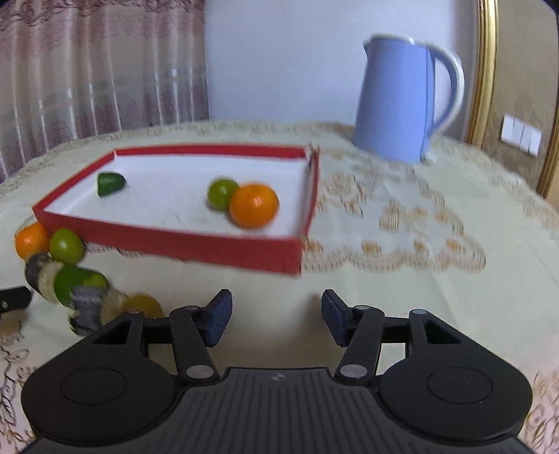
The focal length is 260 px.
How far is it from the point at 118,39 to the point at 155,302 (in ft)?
3.61

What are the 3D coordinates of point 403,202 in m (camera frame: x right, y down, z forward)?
(0.150, -0.035, 0.285)

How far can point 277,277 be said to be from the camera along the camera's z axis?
0.621 feet

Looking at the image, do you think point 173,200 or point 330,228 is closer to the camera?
point 330,228

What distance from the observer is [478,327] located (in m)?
0.14

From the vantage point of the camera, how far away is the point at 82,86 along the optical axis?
0.67 meters

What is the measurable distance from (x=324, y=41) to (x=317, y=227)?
3.225 ft

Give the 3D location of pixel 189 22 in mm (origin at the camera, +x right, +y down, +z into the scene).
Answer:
(-438, -1049, 937)

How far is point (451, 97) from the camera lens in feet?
1.05

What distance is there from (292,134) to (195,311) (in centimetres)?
48.2

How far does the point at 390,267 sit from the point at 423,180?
0.743 ft

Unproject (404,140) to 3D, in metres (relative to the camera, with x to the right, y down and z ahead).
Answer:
(0.221, -0.160, 0.395)

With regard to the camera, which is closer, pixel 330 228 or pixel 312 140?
pixel 330 228

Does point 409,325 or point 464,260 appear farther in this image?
point 464,260

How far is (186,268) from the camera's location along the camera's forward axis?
0.636ft

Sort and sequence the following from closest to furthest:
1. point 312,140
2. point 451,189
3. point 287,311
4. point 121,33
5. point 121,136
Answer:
point 287,311 < point 451,189 < point 312,140 < point 121,136 < point 121,33

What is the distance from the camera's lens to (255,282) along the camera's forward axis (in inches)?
7.28

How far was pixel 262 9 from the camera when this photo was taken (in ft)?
2.76

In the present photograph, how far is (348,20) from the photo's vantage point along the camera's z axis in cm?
74.0

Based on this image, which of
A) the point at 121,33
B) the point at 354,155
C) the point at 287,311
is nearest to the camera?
the point at 287,311

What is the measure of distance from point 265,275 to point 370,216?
133 mm

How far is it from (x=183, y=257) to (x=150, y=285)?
3.5cm

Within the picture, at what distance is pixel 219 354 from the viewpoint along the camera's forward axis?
0.14 meters
